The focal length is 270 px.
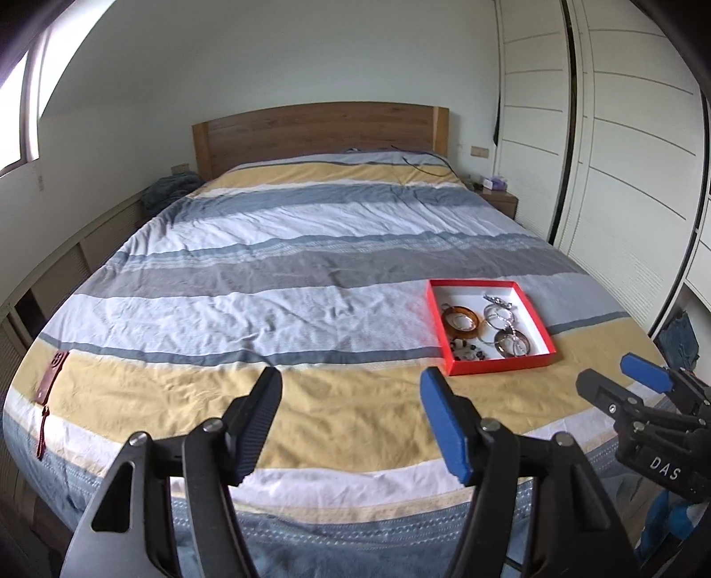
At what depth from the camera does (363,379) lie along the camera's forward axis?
1.247 feet

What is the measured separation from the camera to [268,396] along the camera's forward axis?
9.9 cm

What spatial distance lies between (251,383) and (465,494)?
325 millimetres

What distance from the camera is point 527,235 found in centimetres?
79.6

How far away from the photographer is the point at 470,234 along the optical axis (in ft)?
2.678

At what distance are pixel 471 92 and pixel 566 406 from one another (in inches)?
86.06

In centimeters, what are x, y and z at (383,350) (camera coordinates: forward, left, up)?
(43.0, -5.1, -8.2)

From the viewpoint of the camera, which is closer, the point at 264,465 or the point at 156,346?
the point at 264,465

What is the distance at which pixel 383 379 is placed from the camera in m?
0.379

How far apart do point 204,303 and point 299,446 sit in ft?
1.250

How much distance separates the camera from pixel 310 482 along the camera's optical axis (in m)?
0.256

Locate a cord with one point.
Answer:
[42,433]

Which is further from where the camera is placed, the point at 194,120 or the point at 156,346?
the point at 194,120

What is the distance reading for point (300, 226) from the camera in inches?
33.22

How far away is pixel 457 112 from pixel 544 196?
897 millimetres

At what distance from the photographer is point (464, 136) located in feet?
5.624

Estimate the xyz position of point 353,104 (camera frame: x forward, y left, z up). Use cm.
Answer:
(150.7, -0.7, 132.1)
